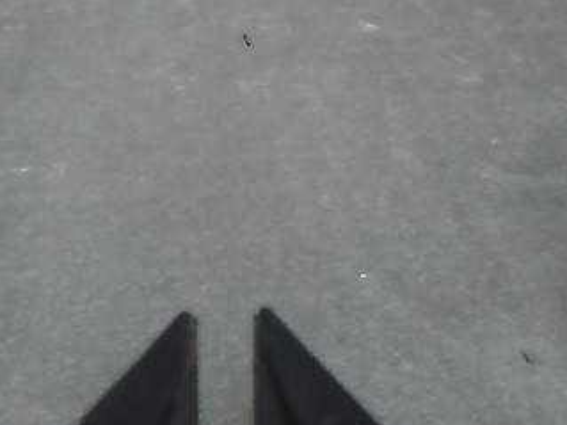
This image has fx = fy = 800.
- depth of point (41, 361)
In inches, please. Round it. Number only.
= 11
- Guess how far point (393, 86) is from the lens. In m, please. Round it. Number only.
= 0.43
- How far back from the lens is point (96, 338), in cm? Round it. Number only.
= 28
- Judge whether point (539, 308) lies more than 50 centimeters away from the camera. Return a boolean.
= False
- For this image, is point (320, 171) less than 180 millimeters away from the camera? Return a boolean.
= False
